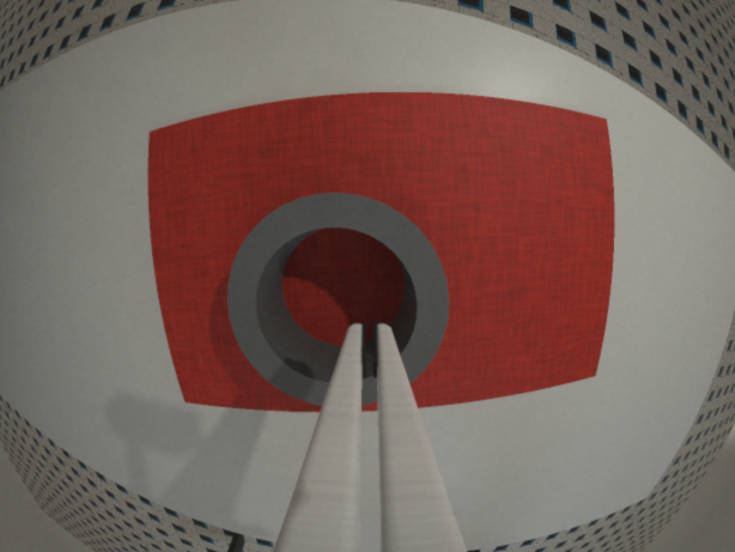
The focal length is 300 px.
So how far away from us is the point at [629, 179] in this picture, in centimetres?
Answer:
17 centimeters
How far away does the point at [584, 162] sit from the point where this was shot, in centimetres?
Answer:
17 centimeters
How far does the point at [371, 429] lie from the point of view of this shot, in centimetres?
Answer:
21 centimeters
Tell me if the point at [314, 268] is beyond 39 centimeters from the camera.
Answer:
no
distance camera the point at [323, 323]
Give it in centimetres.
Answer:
19 centimeters
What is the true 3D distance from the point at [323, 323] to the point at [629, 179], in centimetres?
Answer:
26 centimeters
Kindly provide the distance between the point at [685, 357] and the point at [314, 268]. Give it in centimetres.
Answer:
41 centimeters
